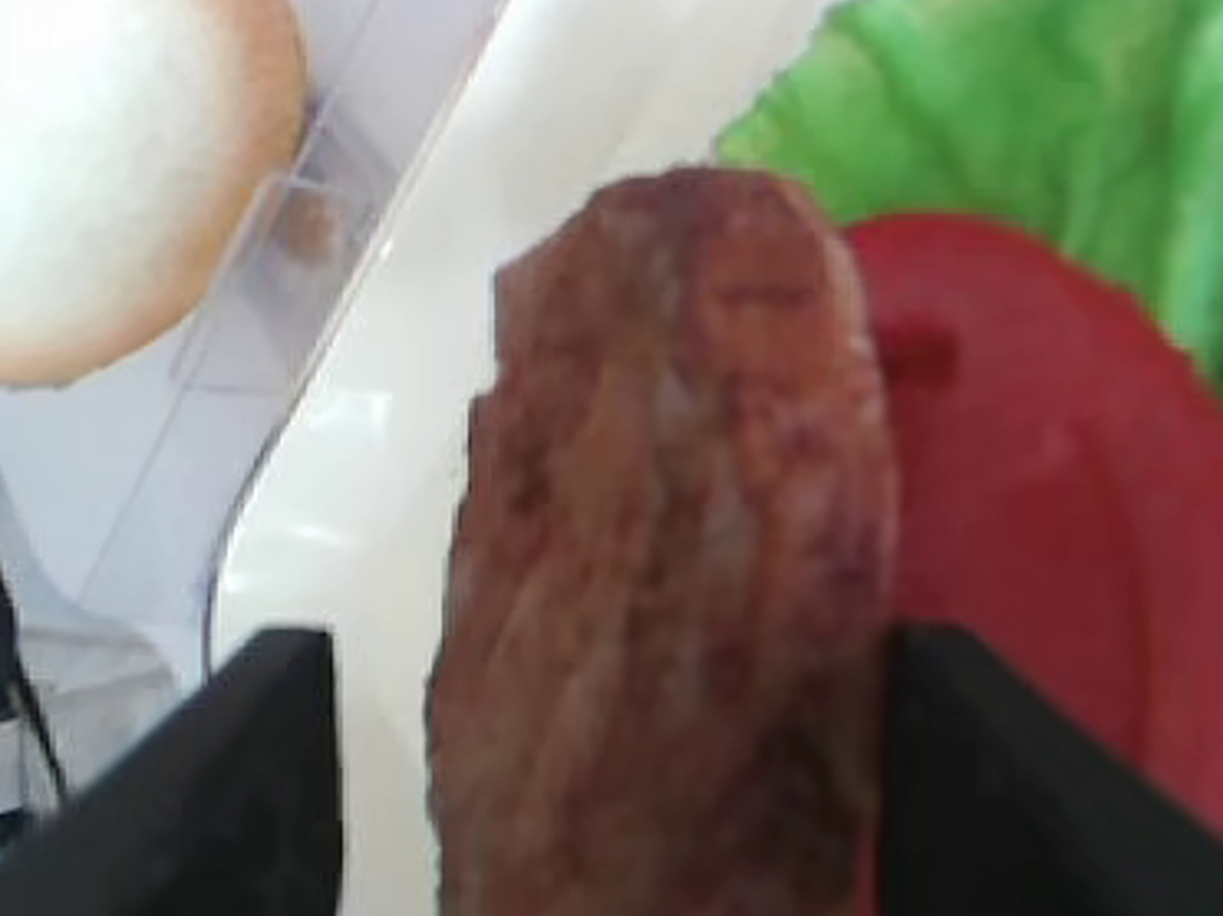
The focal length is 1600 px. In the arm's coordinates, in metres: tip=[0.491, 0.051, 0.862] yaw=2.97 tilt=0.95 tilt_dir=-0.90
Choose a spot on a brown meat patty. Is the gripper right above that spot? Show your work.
Brown meat patty: pixel (657, 673)
Where the gripper would land: (607, 731)
Error right in the image ≈ 0.004 m
Error up in the image ≈ 0.005 m
Image right, in the arm's axes = (cos(yaw), sin(yaw)) = (cos(2.97), sin(2.97)) = (-0.985, 0.171)
Image up, in the arm's axes = (-sin(yaw), cos(yaw)) = (-0.171, -0.985)
Move = error right × image right + error up × image up = 0.004 × (-0.985, 0.171) + 0.005 × (-0.171, -0.985) = (-0.005, -0.004) m
Target = tip + move = (0.491, 0.051) + (-0.005, -0.004) = (0.486, 0.047) m
Length of the move = √((-0.005)² + (-0.004)²) = 0.006 m
Lined up (within 0.02 m)? 0.006 < 0.02, so yes
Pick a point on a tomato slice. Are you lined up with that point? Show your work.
Tomato slice: pixel (1099, 525)
Where the gripper would land: (607, 731)
Error right in the image ≈ 0.019 m
Error up in the image ≈ 0.018 m
Image right, in the arm's axes = (cos(yaw), sin(yaw)) = (cos(2.97), sin(2.97)) = (-0.985, 0.171)
Image up, in the arm's axes = (-sin(yaw), cos(yaw)) = (-0.171, -0.985)
Move = error right × image right + error up × image up = 0.019 × (-0.985, 0.171) + 0.018 × (-0.171, -0.985) = (-0.022, -0.014) m
Target = tip + move = (0.491, 0.051) + (-0.022, -0.014) = (0.469, 0.037) m
Length of the move = √((-0.022)² + (-0.014)²) = 0.026 m
Lined up (within 0.02 m)? 0.026 ≥ 0.02, so no
